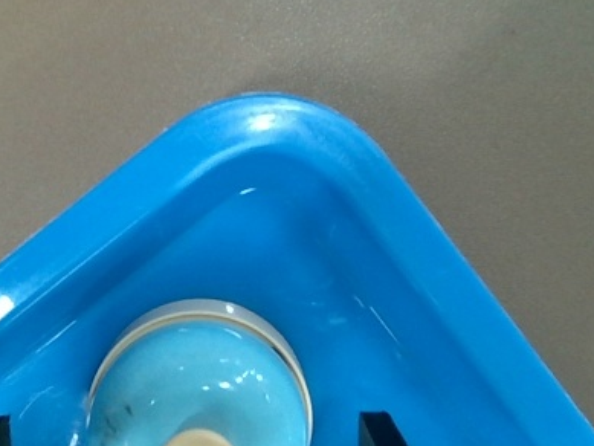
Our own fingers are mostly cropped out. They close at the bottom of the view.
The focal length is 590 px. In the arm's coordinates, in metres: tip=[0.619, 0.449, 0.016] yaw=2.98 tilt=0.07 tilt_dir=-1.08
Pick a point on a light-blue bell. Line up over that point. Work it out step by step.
Light-blue bell: pixel (197, 445)
Going straight down, the gripper lands at: (184, 425)
Error right in the image ≈ 0.006 m
Error up in the image ≈ 0.008 m (as if seen from straight overhead; perspective puts the point's pixel below the landing spot)
Image right, in the arm's axes = (cos(yaw), sin(yaw)) = (cos(2.98), sin(2.98)) = (-0.987, 0.161)
Image up, in the arm's axes = (-sin(yaw), cos(yaw)) = (-0.161, -0.987)
Move = error right * image right + error up * image up = 0.006 * (-0.987, 0.161) + 0.008 * (-0.161, -0.987) = (-0.007, -0.007) m
Target = tip + move = (0.619, 0.449) + (-0.007, -0.007) = (0.612, 0.442) m
Distance to move = sqrt((-0.007)^2 + (-0.007)^2) = 0.010 m
Already lined up (within 0.02 m)? 0.010 < 0.02, so yes
